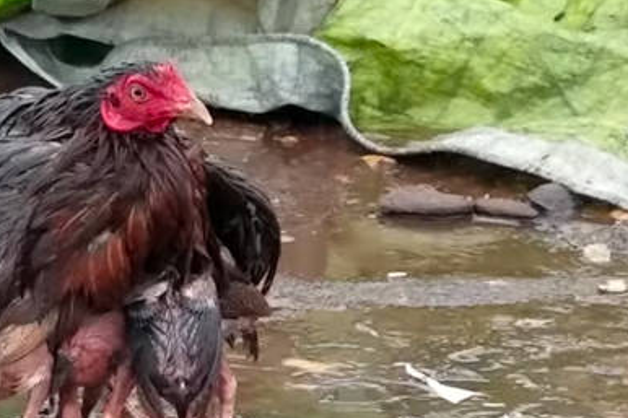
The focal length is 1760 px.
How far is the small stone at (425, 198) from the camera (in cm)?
619.5
